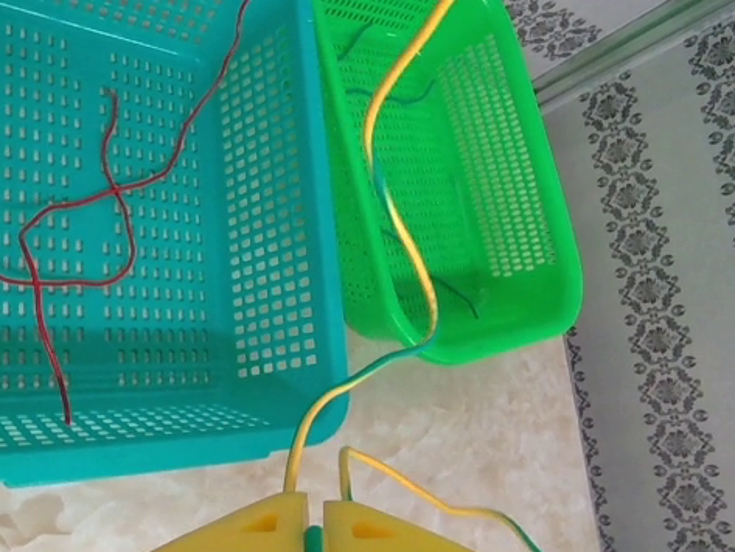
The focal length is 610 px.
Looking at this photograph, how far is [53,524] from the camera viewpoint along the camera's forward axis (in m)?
0.35

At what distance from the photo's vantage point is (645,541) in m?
0.73

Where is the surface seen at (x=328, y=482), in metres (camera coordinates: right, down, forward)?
(-0.031, 0.167, 0.485)

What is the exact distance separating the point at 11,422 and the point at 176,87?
0.28 m

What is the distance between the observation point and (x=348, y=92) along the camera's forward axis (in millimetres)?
597

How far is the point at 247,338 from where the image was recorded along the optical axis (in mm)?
438

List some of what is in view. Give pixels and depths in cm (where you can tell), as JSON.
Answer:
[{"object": "yellow-green cable", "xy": [370, 131]}, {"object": "green basket", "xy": [510, 162], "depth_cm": 64.6}, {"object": "red cables", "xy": [114, 209]}]

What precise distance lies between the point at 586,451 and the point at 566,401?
0.402 ft

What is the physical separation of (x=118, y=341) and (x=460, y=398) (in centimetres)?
34.0

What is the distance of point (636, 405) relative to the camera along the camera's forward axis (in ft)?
2.48

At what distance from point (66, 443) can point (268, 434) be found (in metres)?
0.11

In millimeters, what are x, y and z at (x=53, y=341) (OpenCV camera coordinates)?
(-201, 42, 373)

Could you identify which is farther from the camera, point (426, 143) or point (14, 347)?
point (426, 143)

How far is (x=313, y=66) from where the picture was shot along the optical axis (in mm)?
440

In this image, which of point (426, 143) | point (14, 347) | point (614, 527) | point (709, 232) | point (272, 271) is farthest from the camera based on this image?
point (614, 527)

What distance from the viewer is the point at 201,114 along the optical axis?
488 millimetres

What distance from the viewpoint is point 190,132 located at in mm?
480

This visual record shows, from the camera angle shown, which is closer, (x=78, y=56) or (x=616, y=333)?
(x=78, y=56)
